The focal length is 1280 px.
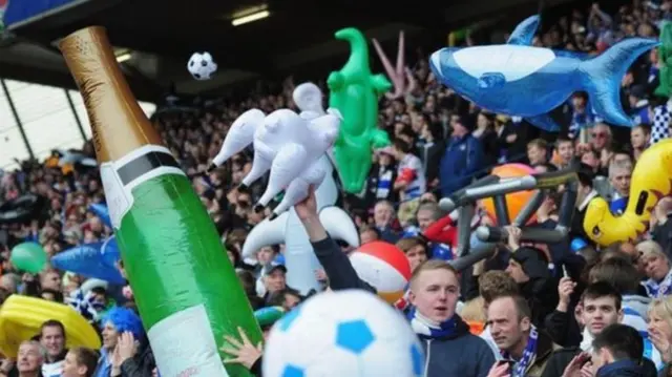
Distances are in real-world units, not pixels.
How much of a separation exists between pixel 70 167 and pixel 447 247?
14.5 metres

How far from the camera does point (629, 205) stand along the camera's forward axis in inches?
325

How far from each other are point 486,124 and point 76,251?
4173 mm

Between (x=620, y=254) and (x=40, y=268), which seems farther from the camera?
(x=40, y=268)

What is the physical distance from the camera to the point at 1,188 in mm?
23672

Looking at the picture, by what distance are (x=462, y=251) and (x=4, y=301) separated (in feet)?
12.9

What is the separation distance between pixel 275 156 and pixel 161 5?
1526 cm

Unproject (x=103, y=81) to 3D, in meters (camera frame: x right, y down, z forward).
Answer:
(-1.10, -0.51, 6.08)

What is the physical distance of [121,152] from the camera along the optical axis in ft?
19.1

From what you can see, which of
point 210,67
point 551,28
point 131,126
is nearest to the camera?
point 131,126

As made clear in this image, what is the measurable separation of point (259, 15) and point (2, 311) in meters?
12.7

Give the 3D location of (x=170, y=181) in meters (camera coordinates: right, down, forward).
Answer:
(-0.74, -0.03, 5.73)

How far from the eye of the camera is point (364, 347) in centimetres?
259

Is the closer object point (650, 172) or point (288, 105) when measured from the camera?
point (650, 172)

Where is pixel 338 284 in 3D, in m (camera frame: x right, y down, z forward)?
(0.01, 0.35, 4.73)

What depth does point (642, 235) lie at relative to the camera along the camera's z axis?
26.6 feet

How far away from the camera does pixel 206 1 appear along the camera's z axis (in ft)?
66.9

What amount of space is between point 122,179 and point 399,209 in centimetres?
591

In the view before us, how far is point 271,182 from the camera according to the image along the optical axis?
5.39 m

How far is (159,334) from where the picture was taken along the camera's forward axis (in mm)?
5391

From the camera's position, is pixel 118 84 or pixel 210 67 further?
pixel 210 67

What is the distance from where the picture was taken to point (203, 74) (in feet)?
34.3

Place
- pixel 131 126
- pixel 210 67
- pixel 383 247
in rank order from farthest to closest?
pixel 210 67 > pixel 383 247 > pixel 131 126
